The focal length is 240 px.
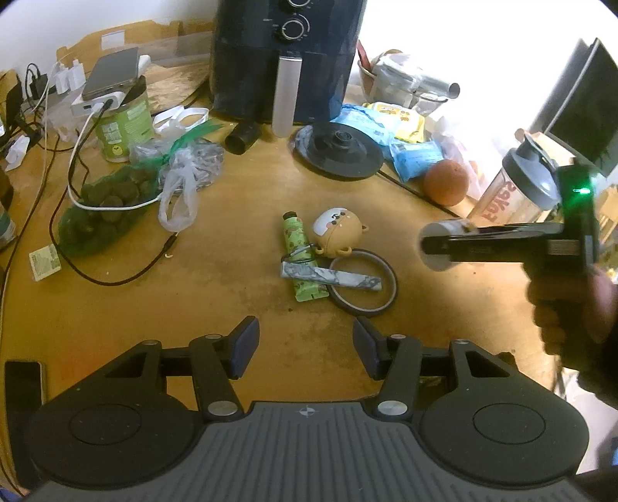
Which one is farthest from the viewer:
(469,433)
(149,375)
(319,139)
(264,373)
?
(319,139)

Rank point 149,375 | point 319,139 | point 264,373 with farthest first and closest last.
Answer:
point 319,139, point 264,373, point 149,375

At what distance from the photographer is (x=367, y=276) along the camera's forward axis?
0.734 feet

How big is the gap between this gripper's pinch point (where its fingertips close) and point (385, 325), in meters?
0.11

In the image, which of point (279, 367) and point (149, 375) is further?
point (279, 367)

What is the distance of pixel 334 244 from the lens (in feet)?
0.71

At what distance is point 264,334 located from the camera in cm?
19.3

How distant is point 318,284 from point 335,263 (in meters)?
0.03

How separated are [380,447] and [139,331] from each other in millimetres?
211

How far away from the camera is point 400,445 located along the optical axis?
3.9cm

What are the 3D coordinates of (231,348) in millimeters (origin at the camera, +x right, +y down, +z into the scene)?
(-31, 35, 88)

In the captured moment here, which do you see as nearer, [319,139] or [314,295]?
[314,295]

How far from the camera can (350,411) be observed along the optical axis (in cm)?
5.3

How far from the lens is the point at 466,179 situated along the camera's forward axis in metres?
0.25

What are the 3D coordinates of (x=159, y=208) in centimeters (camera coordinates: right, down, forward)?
(-17.3, -6.0, 23.3)

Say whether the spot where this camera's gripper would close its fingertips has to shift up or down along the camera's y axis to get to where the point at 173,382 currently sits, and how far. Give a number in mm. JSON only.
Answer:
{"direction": "down", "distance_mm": 65}

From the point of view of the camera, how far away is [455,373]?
6.3cm

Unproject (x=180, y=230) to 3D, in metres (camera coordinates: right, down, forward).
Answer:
(-0.135, -0.031, 0.226)

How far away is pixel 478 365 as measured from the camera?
0.220 feet

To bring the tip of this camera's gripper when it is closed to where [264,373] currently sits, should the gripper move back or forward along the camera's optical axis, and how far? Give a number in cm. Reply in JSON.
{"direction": "forward", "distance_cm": 4.5}

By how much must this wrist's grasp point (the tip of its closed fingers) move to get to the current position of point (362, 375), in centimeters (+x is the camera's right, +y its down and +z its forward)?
(4.7, 6.5, 5.7)

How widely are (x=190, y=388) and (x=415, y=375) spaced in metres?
0.17

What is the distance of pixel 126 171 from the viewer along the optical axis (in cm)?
20.6

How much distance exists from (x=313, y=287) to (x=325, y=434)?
0.17 metres

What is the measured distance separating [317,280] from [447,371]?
0.14 metres
